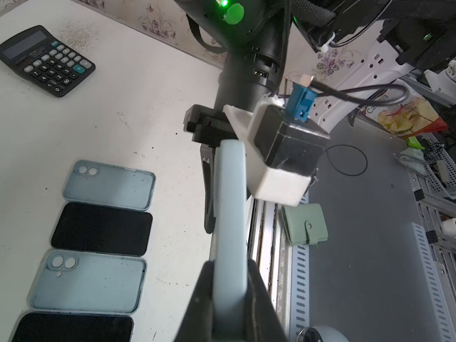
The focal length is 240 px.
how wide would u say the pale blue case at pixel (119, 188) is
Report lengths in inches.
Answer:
2.9
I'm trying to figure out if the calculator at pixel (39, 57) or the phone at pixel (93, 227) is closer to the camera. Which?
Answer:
phone
